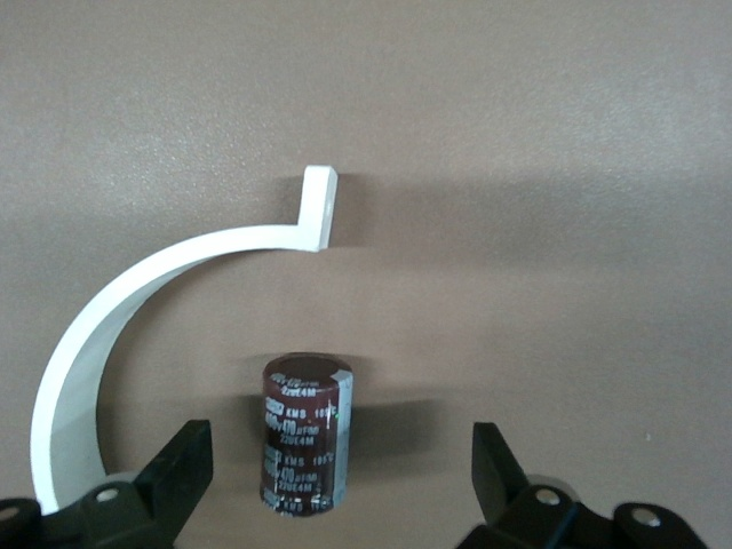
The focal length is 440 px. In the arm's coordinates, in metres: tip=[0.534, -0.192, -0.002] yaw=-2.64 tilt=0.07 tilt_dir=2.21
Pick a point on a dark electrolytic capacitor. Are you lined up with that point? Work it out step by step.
Dark electrolytic capacitor: pixel (309, 388)
Going straight down, the gripper lands at: (341, 447)
Error right in the image ≈ -0.008 m
Error up in the image ≈ 0.033 m
Image right, in the arm's axes = (cos(yaw), sin(yaw)) = (cos(-2.64), sin(-2.64)) = (-0.877, -0.481)
Image up, in the arm's axes = (-sin(yaw), cos(yaw)) = (0.481, -0.877)
Move = error right · image right + error up · image up = -0.008 · (-0.877, -0.481) + 0.033 · (0.481, -0.877) = (0.023, -0.025) m
Target = tip + move = (0.534, -0.192) + (0.023, -0.025) = (0.557, -0.217) m
Length of the move = √(0.023² + (-0.025)²) = 0.034 m
Lined up (within 0.02 m)? 0.034 ≥ 0.02, so no
